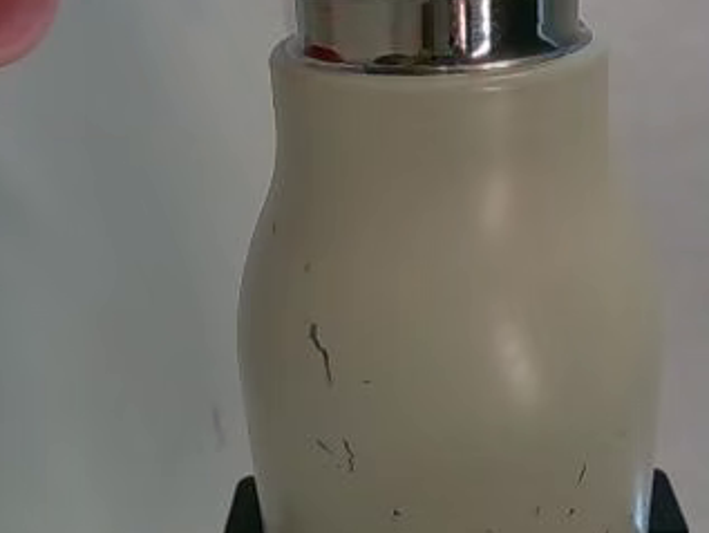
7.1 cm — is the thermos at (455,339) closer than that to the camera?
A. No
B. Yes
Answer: A.
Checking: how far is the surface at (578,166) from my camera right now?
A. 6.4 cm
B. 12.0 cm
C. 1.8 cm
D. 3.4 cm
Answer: B.
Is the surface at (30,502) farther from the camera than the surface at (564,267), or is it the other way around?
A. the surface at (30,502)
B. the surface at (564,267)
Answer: A.
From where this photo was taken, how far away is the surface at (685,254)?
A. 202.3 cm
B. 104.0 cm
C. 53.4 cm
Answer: C.
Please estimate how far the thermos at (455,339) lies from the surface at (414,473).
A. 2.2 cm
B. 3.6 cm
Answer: A.
